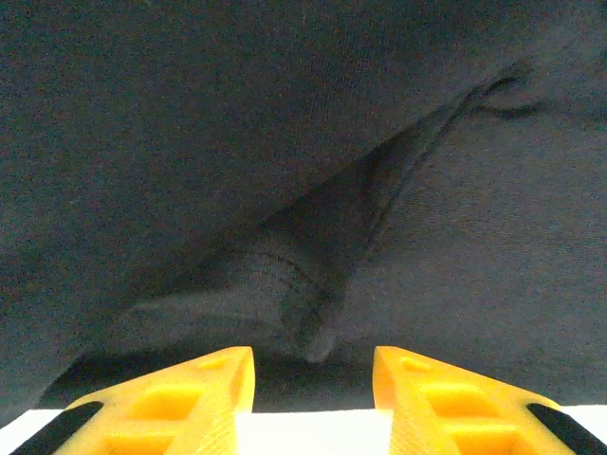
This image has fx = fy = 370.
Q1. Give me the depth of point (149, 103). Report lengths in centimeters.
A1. 9.6 centimeters

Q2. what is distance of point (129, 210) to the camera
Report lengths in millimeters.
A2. 104 millimeters

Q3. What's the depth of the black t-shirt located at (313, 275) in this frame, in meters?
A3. 0.117 meters

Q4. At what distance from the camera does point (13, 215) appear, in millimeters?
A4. 102 millimeters

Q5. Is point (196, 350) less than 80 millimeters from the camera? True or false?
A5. false

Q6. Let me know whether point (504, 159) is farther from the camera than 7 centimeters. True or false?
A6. true

